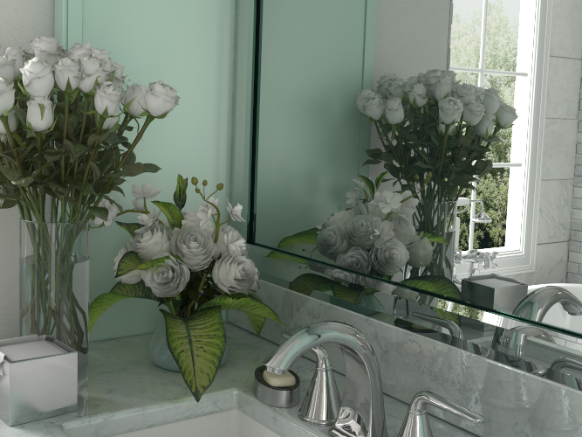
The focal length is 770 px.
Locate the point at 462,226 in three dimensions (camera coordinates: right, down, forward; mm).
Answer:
(287, 13, 1313)

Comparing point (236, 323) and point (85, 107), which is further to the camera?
point (236, 323)

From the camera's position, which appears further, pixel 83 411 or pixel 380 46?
pixel 380 46

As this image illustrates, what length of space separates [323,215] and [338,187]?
3.0 inches

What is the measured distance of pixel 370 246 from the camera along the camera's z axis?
1.50 metres

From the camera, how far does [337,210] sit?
1.57 m

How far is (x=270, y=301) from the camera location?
69.2 inches

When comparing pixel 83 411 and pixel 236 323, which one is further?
pixel 236 323

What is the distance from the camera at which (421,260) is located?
54.9 inches

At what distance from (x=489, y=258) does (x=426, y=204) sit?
0.53 feet

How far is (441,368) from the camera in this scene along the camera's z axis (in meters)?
1.35

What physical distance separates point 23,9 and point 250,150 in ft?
1.93

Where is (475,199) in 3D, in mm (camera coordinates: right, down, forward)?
(302, -31, 1289)

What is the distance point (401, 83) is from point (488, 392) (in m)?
0.55

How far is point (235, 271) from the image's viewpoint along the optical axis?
1492 millimetres

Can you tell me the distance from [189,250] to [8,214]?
1.43 feet

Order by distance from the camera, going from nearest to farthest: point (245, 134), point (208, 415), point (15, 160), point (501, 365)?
point (501, 365) < point (15, 160) < point (208, 415) < point (245, 134)

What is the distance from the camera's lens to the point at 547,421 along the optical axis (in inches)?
46.7

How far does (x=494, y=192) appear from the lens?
1257 mm

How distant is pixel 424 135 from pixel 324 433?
536 mm

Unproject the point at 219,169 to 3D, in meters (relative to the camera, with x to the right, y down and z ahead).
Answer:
(-0.17, -0.12, 1.85)

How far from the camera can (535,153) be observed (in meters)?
1.19

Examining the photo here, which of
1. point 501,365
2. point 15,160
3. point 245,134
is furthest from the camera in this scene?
point 245,134
